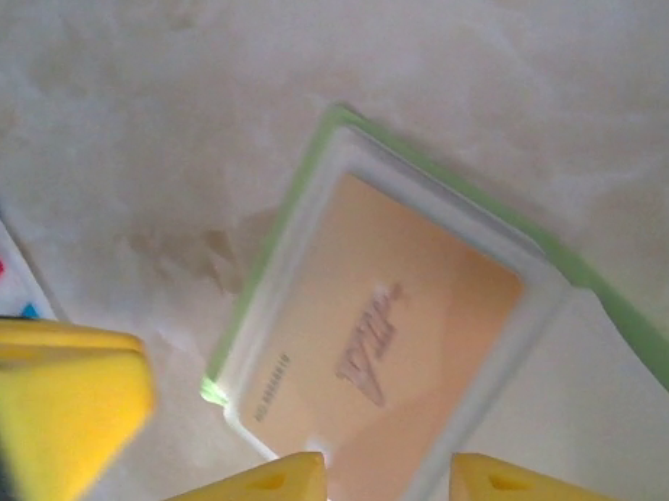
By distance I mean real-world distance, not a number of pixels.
**Question:** For the log: distance between the spot at [48, 488] and the spot at [164, 333]?
**Answer:** Roughly 9.5 centimeters

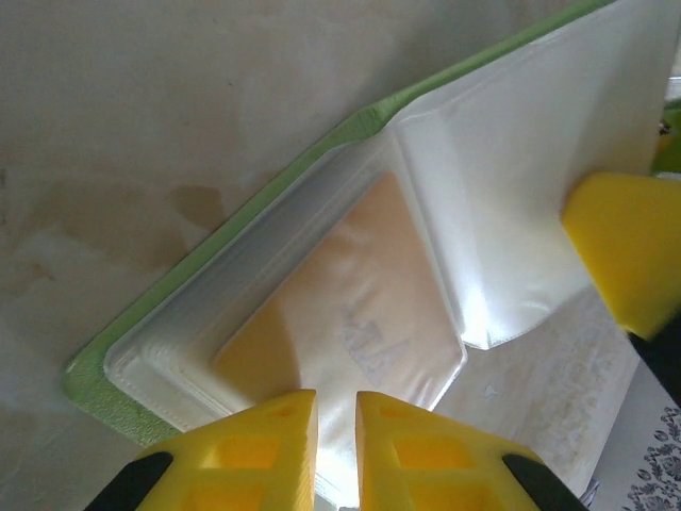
**Question:** For the log: distance between the spot at [469, 377] and the spot at [609, 394]?
**Answer:** Roughly 35.7 centimeters

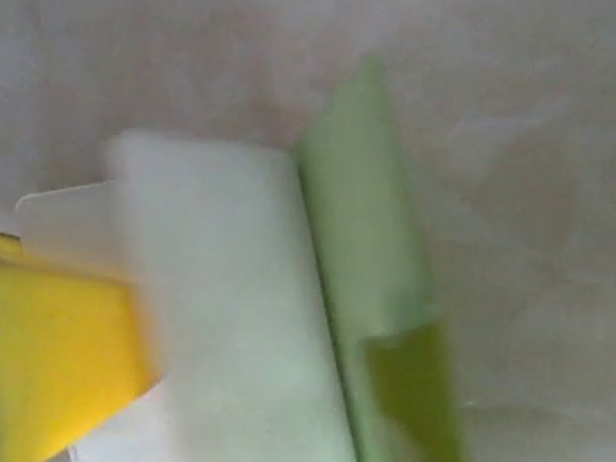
**Question:** For the log: distance between the spot at [300, 227] and the spot at [88, 286]?
**Answer:** Roughly 7.4 centimeters

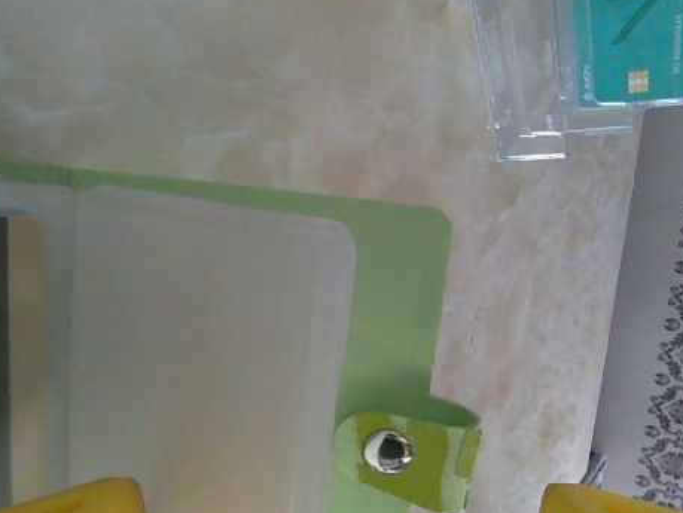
**Question:** For the log: distance between the spot at [485, 302] and the spot at [325, 131]?
**Answer:** Roughly 15.6 centimeters

